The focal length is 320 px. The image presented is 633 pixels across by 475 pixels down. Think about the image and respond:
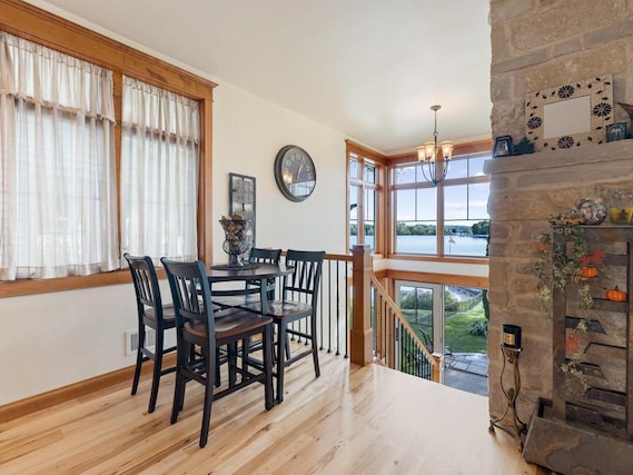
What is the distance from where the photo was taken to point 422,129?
5012 mm

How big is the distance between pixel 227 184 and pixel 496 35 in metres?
2.65

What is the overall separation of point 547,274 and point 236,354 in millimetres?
2124

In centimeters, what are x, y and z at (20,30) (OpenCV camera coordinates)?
(-198, -139, 218)

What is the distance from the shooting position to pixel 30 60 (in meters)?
2.25

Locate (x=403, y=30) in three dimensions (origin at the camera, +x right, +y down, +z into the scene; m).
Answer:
(0.69, -1.63, 2.49)

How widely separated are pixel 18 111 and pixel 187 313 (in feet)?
5.98

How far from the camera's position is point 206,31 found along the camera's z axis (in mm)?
2555

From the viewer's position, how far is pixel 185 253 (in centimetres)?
311

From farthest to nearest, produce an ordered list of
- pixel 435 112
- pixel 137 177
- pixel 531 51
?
1. pixel 435 112
2. pixel 137 177
3. pixel 531 51

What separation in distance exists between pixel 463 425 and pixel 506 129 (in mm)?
1875

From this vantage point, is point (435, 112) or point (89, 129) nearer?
point (89, 129)

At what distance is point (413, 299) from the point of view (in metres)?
6.34

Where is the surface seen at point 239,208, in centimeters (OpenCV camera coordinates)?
(-85, -32, 356)

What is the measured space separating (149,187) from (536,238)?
9.80 feet

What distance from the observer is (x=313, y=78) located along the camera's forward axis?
10.9 feet

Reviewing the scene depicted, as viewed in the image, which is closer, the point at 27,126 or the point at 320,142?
the point at 27,126

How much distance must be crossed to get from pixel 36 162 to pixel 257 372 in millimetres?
2302

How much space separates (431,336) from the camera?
609 centimetres

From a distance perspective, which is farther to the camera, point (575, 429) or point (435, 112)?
point (435, 112)

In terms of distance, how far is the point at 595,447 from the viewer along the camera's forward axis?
144cm

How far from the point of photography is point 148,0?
2.22 m

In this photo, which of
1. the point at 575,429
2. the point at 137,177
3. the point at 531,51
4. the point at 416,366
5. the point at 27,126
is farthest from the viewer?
the point at 416,366
